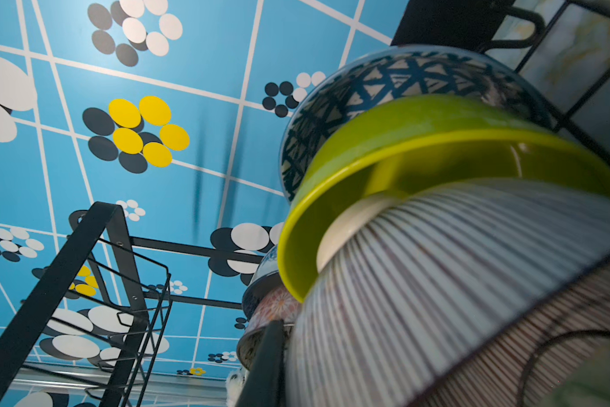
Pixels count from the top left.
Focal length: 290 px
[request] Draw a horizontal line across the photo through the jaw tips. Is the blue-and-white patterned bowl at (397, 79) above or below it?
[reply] Above
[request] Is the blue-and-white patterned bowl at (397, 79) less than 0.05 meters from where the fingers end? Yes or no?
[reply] No
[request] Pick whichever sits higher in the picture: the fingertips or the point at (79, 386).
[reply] The fingertips
